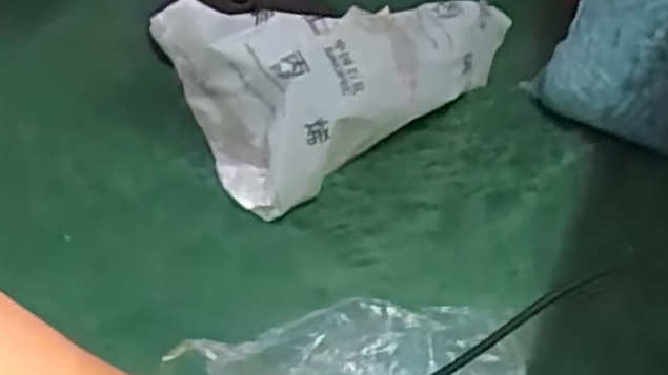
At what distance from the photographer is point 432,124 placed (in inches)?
65.54

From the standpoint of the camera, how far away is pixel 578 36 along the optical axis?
4.986 ft

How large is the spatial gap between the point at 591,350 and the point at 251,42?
0.754 meters

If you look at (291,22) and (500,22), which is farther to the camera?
(500,22)

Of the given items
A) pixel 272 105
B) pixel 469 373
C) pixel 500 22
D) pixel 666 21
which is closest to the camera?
pixel 469 373

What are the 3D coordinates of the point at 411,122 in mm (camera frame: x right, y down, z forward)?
(155, -130, 1654)

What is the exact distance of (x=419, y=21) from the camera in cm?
165.7

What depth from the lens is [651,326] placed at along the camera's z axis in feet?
3.609

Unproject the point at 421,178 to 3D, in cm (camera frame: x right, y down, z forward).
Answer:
(16.8, -1.8, 160.1)

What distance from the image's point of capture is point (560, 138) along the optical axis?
169.1cm

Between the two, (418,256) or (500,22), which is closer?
(418,256)

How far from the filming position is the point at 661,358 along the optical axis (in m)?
1.105

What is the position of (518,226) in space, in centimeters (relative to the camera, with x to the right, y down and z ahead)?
(30.8, 6.5, 139.3)

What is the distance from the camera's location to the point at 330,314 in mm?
725

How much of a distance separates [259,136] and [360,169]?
0.237 metres

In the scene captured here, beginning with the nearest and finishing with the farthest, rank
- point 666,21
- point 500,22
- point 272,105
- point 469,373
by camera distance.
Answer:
1. point 469,373
2. point 666,21
3. point 272,105
4. point 500,22

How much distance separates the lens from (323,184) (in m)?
1.567

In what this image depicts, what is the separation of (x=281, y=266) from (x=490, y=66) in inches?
23.14

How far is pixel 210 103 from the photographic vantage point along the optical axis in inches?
61.81

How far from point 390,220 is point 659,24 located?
54.3cm

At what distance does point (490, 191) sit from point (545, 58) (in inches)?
11.29

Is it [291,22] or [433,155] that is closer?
[291,22]

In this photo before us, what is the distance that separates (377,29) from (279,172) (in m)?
0.324
